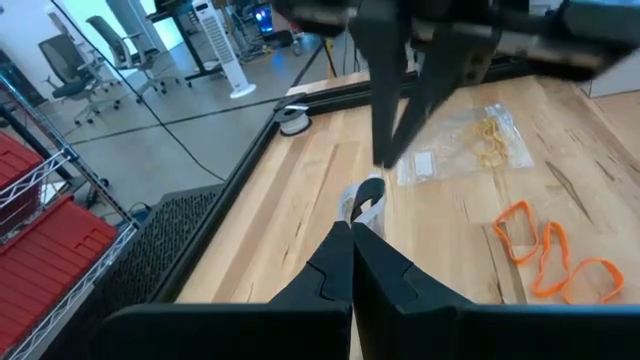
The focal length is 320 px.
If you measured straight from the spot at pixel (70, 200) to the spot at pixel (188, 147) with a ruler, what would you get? The distance is about 175.5 centimeters.
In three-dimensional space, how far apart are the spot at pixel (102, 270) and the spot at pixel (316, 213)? Just about 99.9 centimeters.
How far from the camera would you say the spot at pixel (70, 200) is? Roughly 109.9 centimeters.
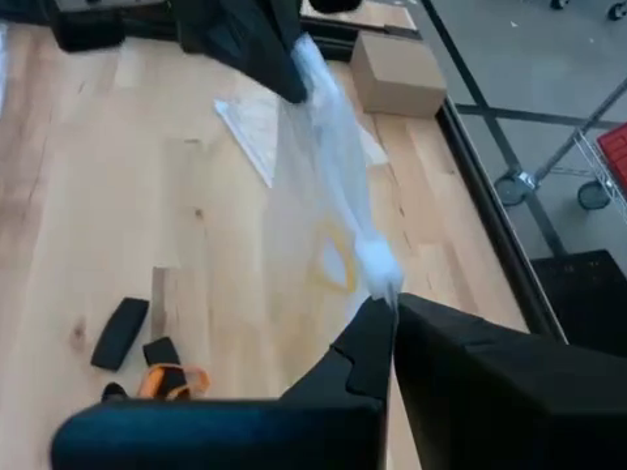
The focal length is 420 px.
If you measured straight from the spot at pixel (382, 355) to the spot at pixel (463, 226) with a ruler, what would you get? The distance is about 44.5 centimeters.
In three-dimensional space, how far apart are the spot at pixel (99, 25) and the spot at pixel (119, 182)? Just about 21.8 centimeters.
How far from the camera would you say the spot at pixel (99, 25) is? Roughly 22.1 centimeters.
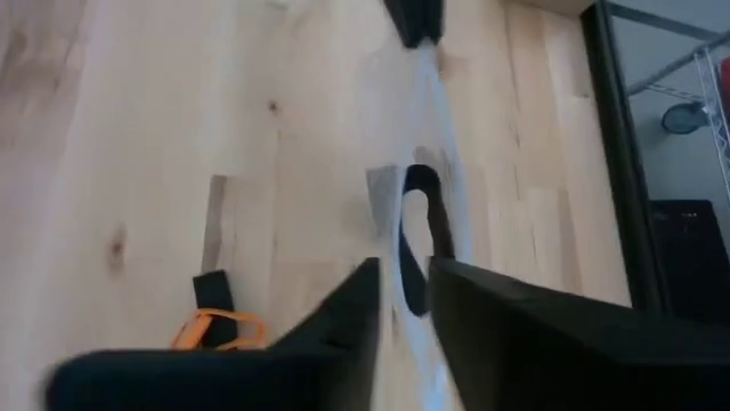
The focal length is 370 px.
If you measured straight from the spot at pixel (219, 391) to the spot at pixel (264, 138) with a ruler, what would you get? The distance is about 25.5 centimeters.
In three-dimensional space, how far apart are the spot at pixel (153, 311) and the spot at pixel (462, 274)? Just about 21.4 centimeters.
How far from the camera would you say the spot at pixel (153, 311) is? Roughly 22.6 centimeters.
